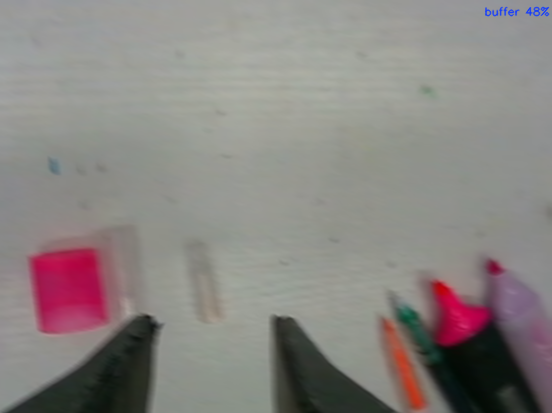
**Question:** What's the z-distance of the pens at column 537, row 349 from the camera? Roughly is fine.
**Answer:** From the look of it, the pens at column 537, row 349 are 268mm from the camera.

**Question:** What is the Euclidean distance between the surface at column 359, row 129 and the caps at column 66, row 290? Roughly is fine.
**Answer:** Straight-line distance, the surface at column 359, row 129 to the caps at column 66, row 290: 137mm.

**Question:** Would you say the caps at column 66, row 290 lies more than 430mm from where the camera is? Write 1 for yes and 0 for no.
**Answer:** 0

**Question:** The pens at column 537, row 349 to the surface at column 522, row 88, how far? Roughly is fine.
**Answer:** The vector from the pens at column 537, row 349 to the surface at column 522, row 88 has a length of 117mm.

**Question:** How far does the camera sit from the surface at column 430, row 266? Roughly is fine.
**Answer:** In camera coordinates, the surface at column 430, row 266 has a depth of 267mm.

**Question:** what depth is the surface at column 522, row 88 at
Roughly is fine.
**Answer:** From the lens, the surface at column 522, row 88 is about 265mm away.

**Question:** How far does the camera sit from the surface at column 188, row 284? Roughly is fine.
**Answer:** The surface at column 188, row 284 sits 246mm from the camera.

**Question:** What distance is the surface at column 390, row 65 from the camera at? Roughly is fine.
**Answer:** From the lens, the surface at column 390, row 65 is about 252mm away.

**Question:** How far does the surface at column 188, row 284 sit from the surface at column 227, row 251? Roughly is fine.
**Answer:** The estimated distance from the surface at column 188, row 284 to the surface at column 227, row 251 is 22mm.

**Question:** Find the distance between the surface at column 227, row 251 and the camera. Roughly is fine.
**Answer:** The camera's distance to the surface at column 227, row 251 comes out to 247mm.

